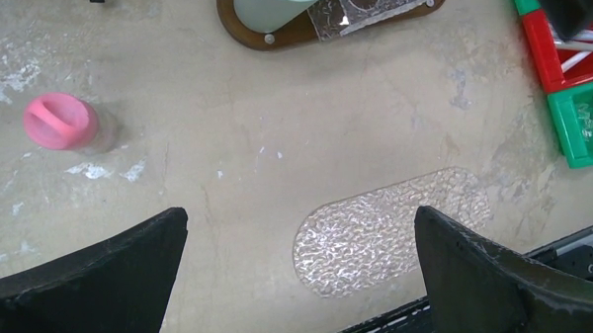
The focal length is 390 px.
The horizontal offset in the image from the tool tip to the pink-capped little bottle @ column 59, row 120 is seventeen centimetres left.
For the fingertips to be even with the pink-capped little bottle @ column 59, row 120, the arm must advance eleven centimetres.
